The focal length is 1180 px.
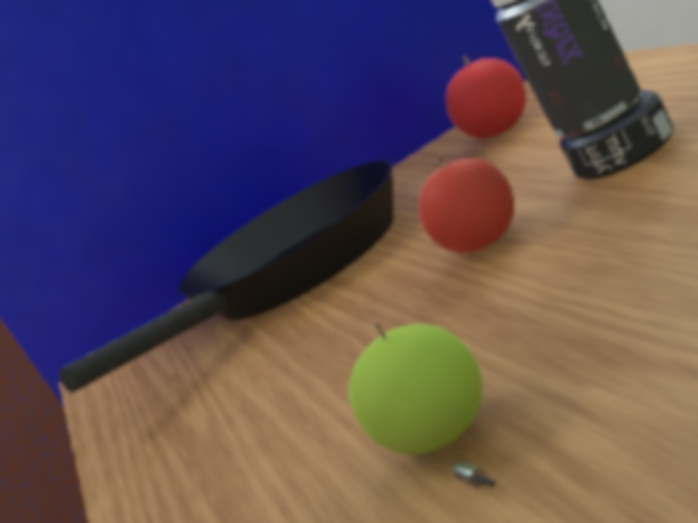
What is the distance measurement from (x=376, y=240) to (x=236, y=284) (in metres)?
0.137

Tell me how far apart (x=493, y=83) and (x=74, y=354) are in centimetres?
52.6

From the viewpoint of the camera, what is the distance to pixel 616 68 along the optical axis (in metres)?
0.882

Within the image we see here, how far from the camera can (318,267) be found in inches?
41.14

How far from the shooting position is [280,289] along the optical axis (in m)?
1.049

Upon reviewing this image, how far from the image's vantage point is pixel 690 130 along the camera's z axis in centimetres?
89.1

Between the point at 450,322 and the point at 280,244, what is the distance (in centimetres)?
46.9

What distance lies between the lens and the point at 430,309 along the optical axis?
33.17 inches

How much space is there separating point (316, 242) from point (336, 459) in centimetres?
36.2

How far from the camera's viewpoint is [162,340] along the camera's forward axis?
1.004 meters

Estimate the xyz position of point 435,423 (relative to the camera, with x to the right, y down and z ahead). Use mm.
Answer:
(44, 84, 602)

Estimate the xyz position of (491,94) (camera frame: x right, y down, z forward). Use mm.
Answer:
(140, -164, 1164)

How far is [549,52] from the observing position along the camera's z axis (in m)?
0.874

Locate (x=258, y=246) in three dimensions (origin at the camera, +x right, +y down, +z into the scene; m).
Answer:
(-0.095, -0.015, 1.238)

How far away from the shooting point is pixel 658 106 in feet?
2.923

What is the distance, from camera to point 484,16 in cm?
135.3
